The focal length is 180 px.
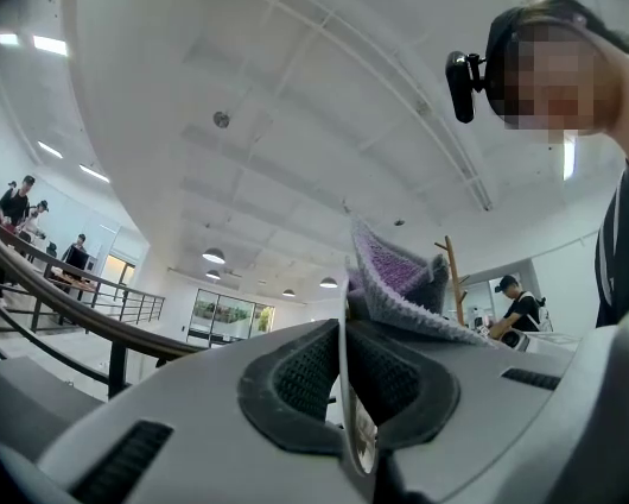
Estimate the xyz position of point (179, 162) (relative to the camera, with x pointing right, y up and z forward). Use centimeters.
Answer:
(-283.5, 173.6, 304.3)

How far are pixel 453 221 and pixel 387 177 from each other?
6.778 ft

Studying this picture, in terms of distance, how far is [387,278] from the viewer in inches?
3.80

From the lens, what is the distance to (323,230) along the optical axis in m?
4.84

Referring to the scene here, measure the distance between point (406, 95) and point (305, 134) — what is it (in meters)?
1.52

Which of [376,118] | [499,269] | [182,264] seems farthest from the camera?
[182,264]

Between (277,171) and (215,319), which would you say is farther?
(215,319)

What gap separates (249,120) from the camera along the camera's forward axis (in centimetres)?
227.1

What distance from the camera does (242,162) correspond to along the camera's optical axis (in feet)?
9.96

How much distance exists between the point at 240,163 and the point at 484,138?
160.94 inches

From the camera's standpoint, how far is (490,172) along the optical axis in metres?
2.00

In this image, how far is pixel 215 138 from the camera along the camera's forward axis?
261.9 cm

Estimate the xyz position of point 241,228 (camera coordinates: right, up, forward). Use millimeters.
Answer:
(-2106, 633, 5041)

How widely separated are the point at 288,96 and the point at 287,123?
0.40 metres

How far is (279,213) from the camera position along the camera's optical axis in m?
4.43

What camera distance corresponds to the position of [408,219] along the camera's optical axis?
381.6cm

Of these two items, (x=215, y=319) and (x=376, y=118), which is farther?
(x=215, y=319)
